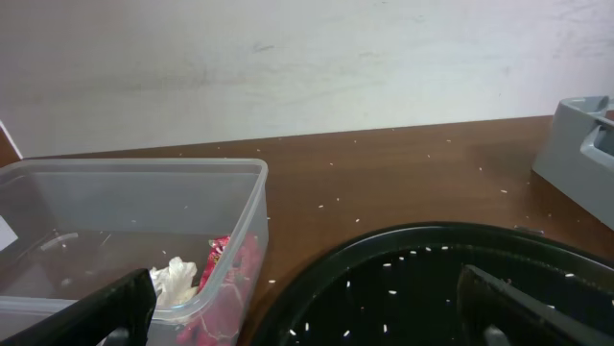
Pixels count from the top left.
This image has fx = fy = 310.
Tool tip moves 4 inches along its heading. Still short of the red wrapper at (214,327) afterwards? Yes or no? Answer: No
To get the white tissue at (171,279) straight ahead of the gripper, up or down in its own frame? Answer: You'd move down.
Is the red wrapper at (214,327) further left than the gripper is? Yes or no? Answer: Yes
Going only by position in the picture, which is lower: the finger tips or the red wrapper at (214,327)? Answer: In the picture, the red wrapper at (214,327) appears lower than the finger tips.
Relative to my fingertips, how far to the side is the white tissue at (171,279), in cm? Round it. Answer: 13 centimetres to the left, more or less.
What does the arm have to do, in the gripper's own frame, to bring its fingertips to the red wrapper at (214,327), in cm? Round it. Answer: It's 6 centimetres to the left, 12 centimetres down and 7 centimetres forward.
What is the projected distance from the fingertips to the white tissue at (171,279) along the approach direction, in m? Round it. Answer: 0.15 metres from the fingertips.
